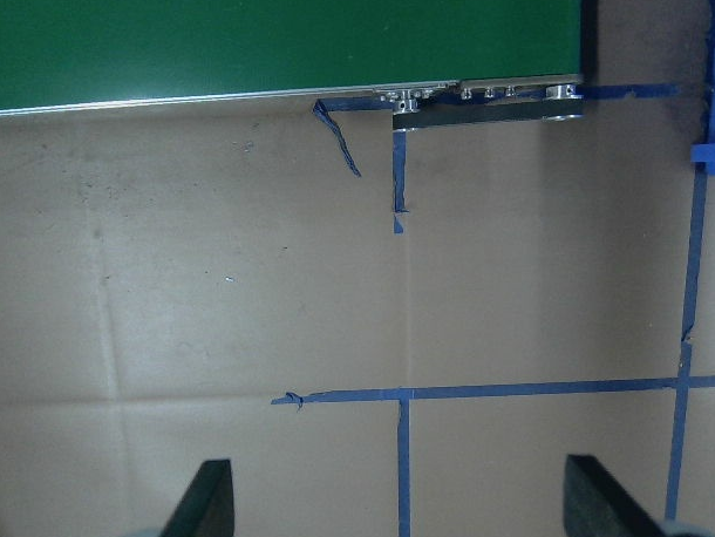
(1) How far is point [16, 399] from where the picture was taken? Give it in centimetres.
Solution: 46.6 centimetres.
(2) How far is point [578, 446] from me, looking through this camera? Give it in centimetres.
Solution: 47.6 centimetres.
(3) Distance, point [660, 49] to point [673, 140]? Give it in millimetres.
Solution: 69 millimetres.
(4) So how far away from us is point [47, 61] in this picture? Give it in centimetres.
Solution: 34.7 centimetres.
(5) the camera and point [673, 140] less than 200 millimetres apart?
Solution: No.
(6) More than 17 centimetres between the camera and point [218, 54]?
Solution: Yes.
